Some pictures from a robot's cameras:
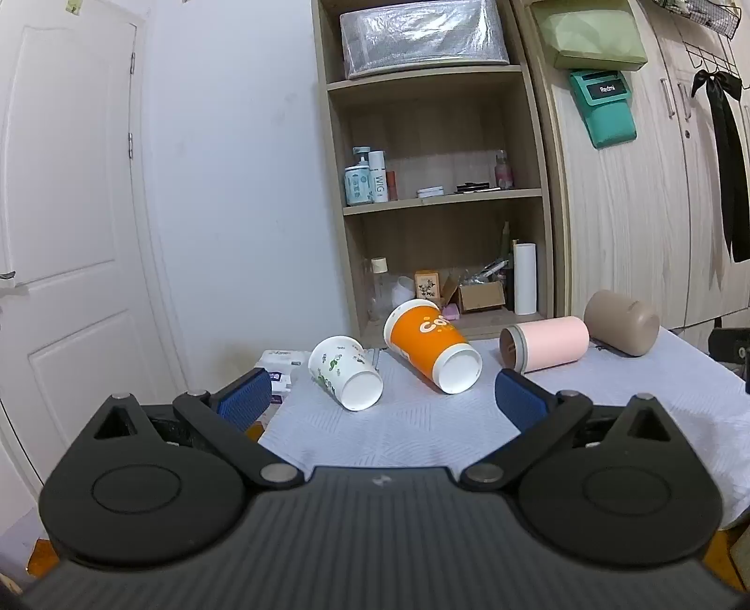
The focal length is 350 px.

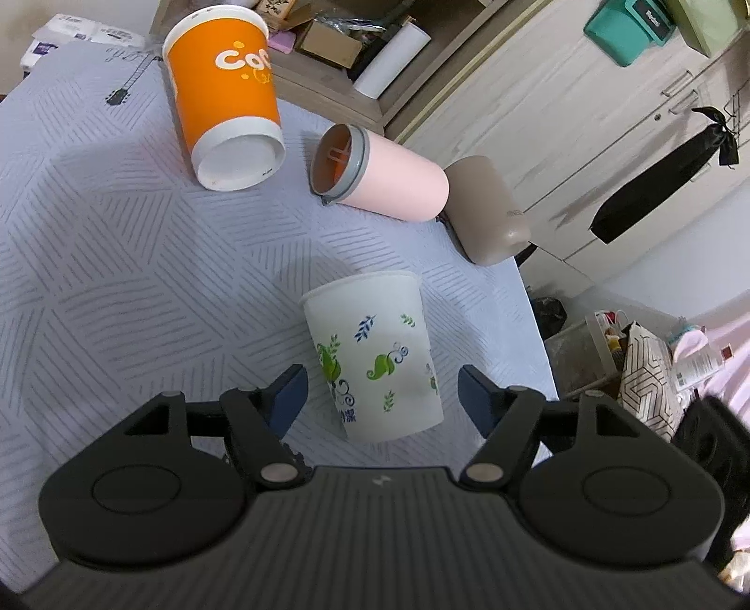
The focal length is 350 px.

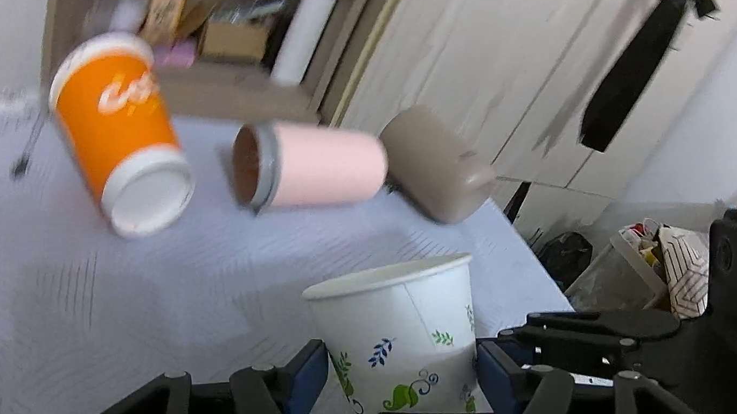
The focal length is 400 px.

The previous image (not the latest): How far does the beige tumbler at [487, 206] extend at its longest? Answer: Probably 11.9 cm.
